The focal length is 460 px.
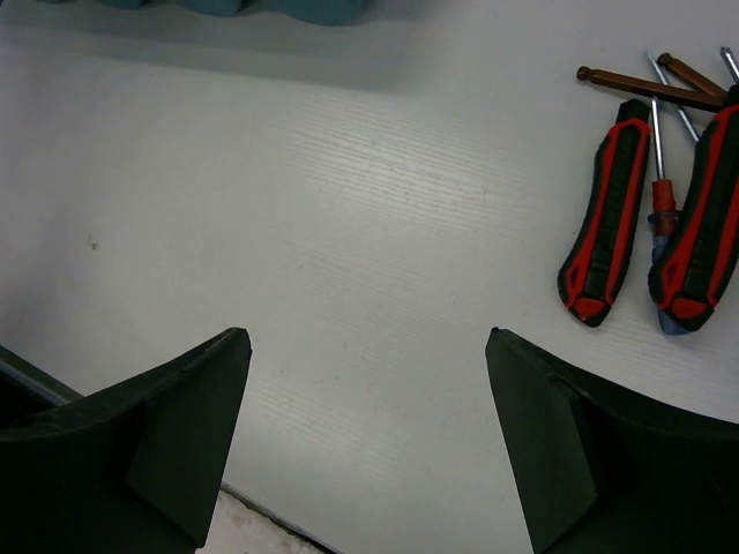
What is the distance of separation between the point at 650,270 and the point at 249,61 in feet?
1.257

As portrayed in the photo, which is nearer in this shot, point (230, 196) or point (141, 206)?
point (230, 196)

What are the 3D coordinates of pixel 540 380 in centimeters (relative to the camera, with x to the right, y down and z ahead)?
(3.9, 2.3, 10.0)

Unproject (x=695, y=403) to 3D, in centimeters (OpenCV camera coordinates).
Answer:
(21.3, 8.3, 29.0)

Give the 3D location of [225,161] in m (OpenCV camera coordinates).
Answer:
(-0.130, -0.107, 0.424)

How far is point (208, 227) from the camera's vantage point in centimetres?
41.9

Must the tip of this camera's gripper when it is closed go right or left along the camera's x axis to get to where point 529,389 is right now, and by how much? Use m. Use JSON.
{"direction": "right", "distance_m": 0.039}

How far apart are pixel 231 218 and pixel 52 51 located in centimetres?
33.0

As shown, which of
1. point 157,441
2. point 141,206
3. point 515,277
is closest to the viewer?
point 157,441

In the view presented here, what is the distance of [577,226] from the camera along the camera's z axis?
326mm

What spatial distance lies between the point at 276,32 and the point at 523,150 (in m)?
0.259

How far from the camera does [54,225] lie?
1.564 ft

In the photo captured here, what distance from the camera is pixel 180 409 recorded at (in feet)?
0.320

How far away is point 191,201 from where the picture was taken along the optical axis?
0.429 meters

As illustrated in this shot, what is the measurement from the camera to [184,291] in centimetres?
41.7

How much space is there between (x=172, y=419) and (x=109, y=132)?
0.478 metres

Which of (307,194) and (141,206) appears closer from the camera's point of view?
(307,194)

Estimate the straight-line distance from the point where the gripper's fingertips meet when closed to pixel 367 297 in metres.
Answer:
0.216

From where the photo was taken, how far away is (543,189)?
1.104 ft

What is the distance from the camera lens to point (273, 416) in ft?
1.227

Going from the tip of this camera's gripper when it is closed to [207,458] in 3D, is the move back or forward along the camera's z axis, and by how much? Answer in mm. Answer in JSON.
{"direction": "back", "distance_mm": 37}

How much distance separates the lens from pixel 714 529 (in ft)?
0.180

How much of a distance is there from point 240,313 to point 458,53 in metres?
0.285

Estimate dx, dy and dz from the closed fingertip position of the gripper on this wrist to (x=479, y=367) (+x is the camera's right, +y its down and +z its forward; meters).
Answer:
(0.083, 0.047, 0.183)

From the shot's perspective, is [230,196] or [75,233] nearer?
[230,196]

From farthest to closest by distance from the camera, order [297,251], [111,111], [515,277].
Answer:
[111,111]
[297,251]
[515,277]

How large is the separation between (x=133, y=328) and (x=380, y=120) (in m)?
0.298
